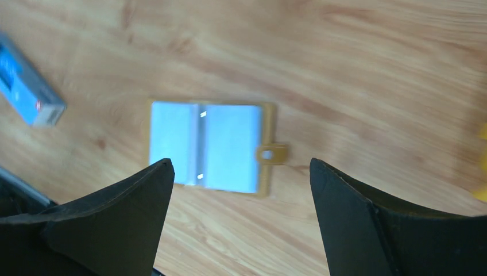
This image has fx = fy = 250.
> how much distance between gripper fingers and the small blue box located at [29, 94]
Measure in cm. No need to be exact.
32 centimeters, roughly.
